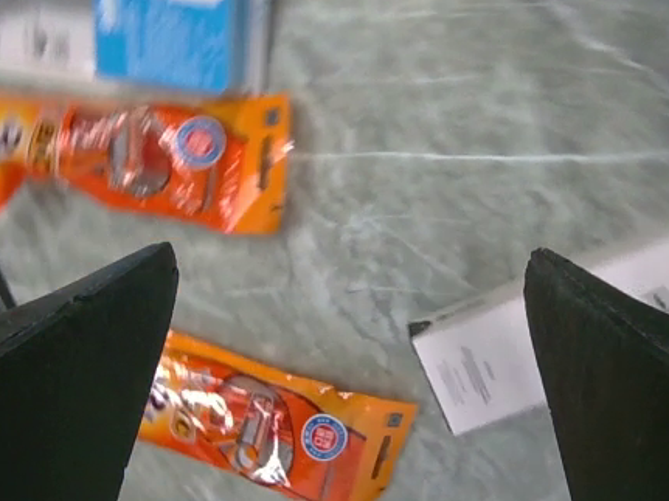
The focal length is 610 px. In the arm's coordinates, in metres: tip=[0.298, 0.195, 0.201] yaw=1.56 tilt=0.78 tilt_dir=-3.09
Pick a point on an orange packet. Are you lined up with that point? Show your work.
Orange packet: at (322, 444)
Going straight down, the gripper lands at: (382, 186)
Gap right in the picture ≈ -0.031 m
Gap up in the picture ≈ -0.138 m
Picture right, in the arm's axes = (cos(yaw), sin(yaw)) = (cos(1.56), sin(1.56)) = (0.011, 1.000)
Picture up, in the arm's axes = (-sin(yaw), cos(yaw)) = (-1.000, 0.011)
Move = gap right × picture right + gap up × picture up = -0.031 × (0.011, 1.000) + (-0.138) × (-1.000, 0.011) = (0.138, -0.033) m
Goal = tip + move = (0.298, 0.195) + (0.138, -0.033) = (0.436, 0.162) m
Length of the move = √(0.138² + (-0.033)²) = 0.142 m
Lined up (within 0.02 m)? 0.142 ≥ 0.02, so no
